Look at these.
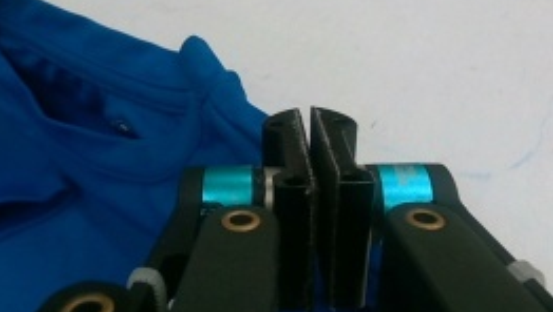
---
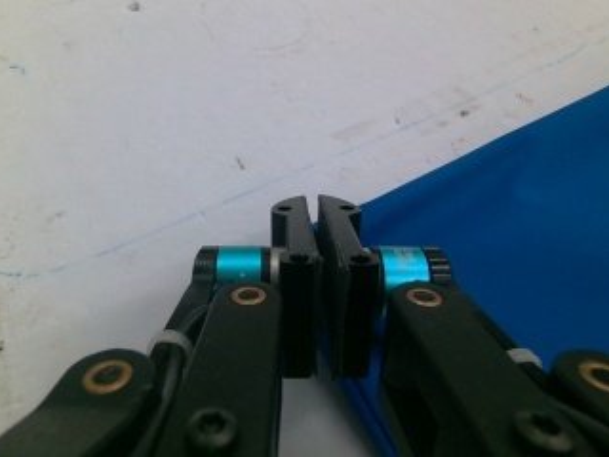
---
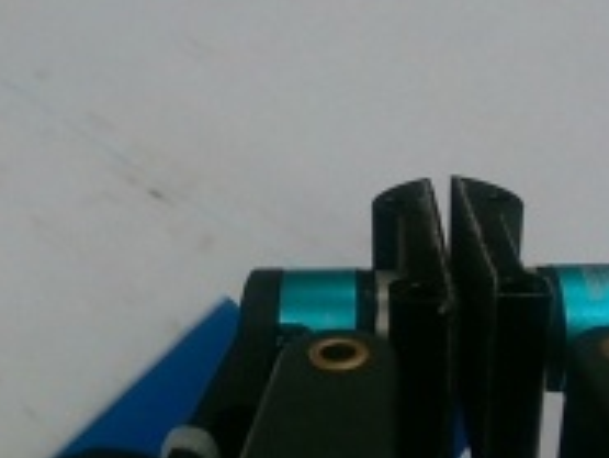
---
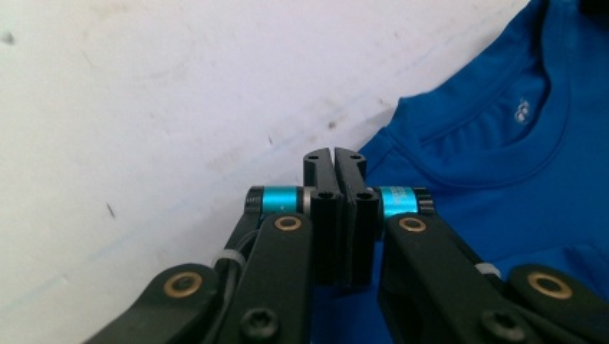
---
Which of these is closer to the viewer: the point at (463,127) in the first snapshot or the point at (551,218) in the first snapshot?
The point at (551,218) in the first snapshot
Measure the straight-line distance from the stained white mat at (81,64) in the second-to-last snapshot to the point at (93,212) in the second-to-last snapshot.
Around 85mm
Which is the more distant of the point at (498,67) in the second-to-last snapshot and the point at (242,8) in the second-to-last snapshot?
The point at (242,8) in the second-to-last snapshot
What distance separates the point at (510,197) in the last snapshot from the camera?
Around 134mm
